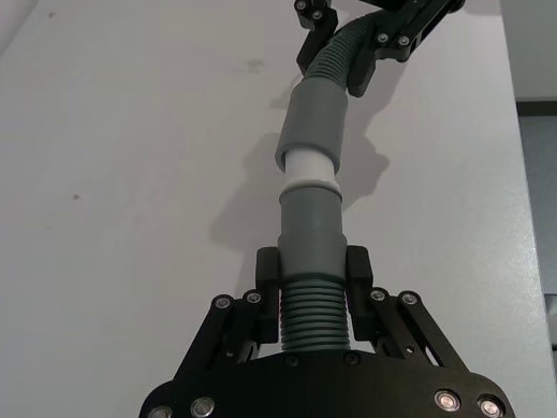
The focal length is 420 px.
i need the depth for the surface at x=196, y=32
Reply in plain English.
=> The surface at x=196, y=32 sits about 0.428 meters away.
Need depth of the surface at x=100, y=251 from the camera. Reply in plain English.
=> About 0.272 meters.
Which is nearer to us in this shot, the surface at x=486, y=53 or the surface at x=437, y=258? Reply in plain English.
=> The surface at x=437, y=258 is in front.
How much extra distance from the camera does the surface at x=463, y=39 have compared with the surface at x=405, y=383? Reply in plain English.
=> Roughly 0.283 meters.
Report the point-to-point distance between the surface at x=100, y=251 and the surface at x=437, y=258. Reply in plain English.
=> Roughly 0.211 meters in a straight line.
The surface at x=171, y=29 is how far from the camera? Reply in plain English.
=> 0.435 meters or so.
